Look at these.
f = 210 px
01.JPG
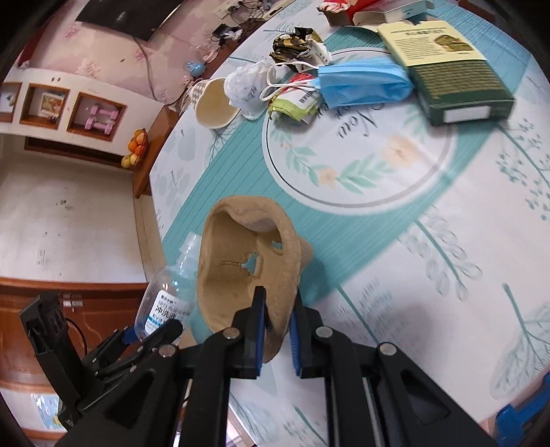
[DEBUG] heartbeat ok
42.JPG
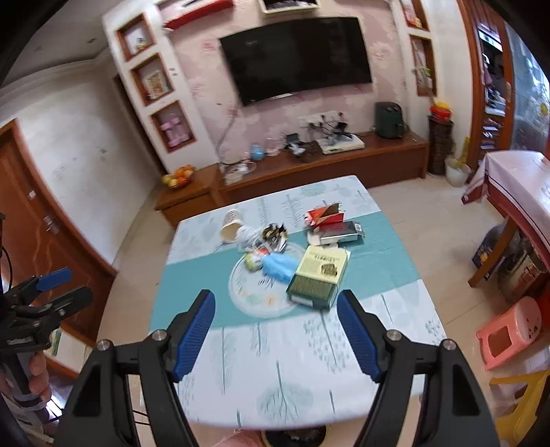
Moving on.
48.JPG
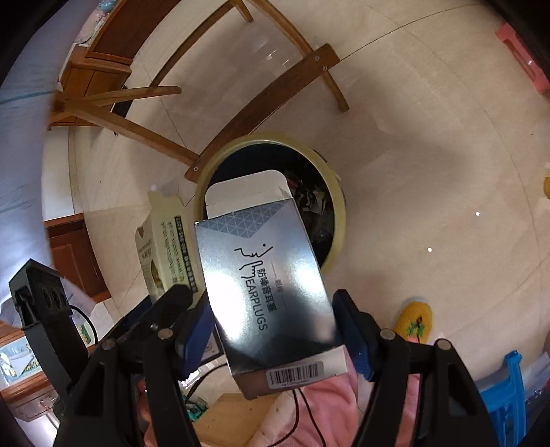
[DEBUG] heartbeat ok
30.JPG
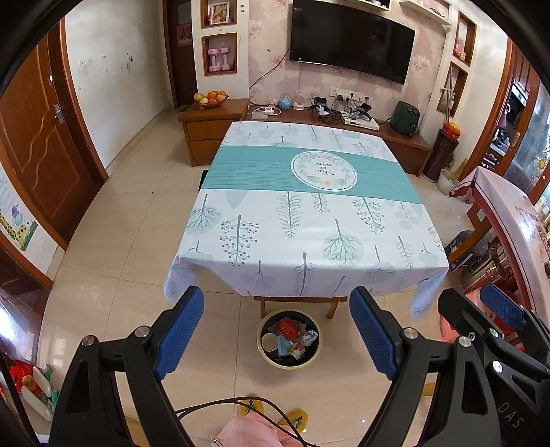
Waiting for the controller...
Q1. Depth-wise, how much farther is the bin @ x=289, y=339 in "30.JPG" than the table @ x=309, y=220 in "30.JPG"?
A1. 262 millimeters

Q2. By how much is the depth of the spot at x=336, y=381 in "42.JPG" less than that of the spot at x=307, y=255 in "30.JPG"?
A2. 142 millimeters

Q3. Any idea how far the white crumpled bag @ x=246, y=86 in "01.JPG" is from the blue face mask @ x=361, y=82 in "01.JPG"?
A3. 127 millimeters

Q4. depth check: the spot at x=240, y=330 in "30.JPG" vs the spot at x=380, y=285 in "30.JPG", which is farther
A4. The spot at x=240, y=330 in "30.JPG"

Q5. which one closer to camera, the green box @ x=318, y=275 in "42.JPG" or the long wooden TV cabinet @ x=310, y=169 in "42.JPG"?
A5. The green box

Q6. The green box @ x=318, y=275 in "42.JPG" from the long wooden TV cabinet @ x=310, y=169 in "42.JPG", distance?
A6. 1177 millimeters

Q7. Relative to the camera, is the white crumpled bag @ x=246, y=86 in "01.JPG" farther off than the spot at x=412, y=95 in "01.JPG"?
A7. Yes

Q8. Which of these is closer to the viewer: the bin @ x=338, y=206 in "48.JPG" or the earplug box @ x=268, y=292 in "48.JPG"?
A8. The earplug box

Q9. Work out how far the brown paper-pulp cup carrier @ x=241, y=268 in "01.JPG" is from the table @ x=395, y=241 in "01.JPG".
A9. 123 millimeters

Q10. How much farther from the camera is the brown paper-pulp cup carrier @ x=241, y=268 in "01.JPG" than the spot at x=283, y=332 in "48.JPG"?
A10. 68 millimeters

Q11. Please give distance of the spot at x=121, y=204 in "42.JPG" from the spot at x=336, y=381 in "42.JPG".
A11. 2792 millimeters

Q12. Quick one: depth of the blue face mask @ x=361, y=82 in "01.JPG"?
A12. 129 millimeters

